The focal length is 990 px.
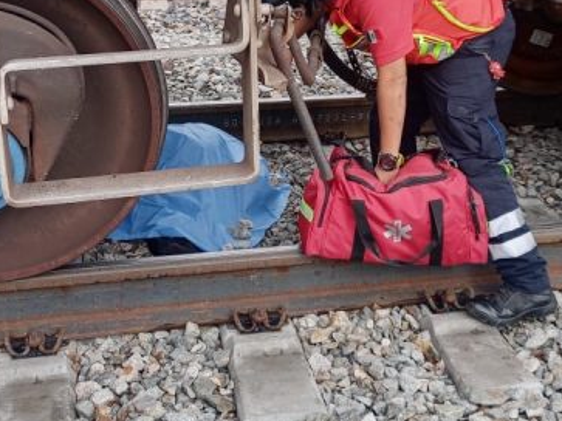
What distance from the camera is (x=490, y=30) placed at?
3795 mm

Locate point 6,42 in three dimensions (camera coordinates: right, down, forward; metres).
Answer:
(-0.84, -0.52, 3.02)

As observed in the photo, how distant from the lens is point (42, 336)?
344cm

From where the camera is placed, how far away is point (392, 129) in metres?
3.62

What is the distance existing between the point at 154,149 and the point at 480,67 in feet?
4.36

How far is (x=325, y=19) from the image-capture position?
3.86 m

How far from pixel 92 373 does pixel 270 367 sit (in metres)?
0.59

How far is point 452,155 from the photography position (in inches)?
153

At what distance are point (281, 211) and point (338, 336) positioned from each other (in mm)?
999

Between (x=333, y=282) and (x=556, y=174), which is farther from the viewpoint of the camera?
(x=556, y=174)

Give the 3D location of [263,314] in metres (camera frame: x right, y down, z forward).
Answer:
(-0.06, 0.37, 3.59)

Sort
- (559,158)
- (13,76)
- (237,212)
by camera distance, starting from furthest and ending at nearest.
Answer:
1. (559,158)
2. (237,212)
3. (13,76)

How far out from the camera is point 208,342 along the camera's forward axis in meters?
3.55

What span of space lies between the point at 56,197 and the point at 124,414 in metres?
0.82

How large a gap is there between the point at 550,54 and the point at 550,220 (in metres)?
1.47

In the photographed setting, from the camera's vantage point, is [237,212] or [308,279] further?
[237,212]

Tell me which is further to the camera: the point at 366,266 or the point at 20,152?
the point at 366,266

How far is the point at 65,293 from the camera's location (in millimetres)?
3517

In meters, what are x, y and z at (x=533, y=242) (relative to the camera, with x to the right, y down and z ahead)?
(0.95, 0.12, 3.70)

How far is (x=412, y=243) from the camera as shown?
3.60m

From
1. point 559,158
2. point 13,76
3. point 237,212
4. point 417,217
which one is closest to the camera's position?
point 13,76

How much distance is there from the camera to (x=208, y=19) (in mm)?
8029

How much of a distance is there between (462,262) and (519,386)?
0.56 meters
